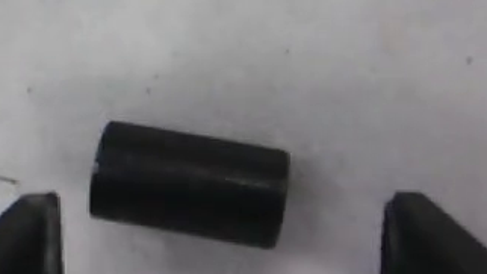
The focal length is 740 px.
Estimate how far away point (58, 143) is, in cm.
14.4
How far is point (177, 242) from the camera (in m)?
0.147
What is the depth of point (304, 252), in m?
0.146
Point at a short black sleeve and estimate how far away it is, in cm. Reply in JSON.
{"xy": [191, 185], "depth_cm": 13.3}
